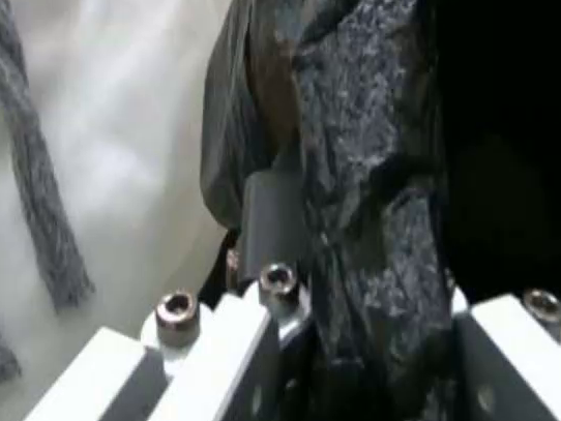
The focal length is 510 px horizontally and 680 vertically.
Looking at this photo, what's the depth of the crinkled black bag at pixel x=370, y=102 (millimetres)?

95 mm

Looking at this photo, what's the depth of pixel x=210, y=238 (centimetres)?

27.8 cm

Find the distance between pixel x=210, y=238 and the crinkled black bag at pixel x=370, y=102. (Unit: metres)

0.193 m

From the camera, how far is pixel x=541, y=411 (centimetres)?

7.3 cm

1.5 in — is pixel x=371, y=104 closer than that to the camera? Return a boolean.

false

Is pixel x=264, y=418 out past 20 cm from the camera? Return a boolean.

false

